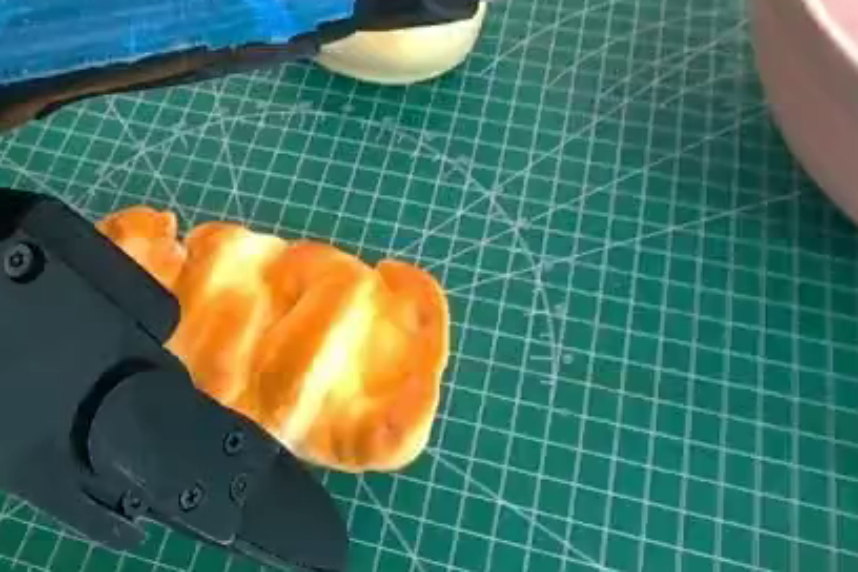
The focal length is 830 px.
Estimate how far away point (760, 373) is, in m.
0.244
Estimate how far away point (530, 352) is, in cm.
25.2
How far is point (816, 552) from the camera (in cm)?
21.8
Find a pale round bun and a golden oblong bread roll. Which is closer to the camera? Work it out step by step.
Pale round bun: at (421, 53), depth ~ 28.5 cm
Golden oblong bread roll: at (314, 343), depth ~ 21.1 cm
Comparison: 21.1 < 28.5
Closer to the camera: golden oblong bread roll
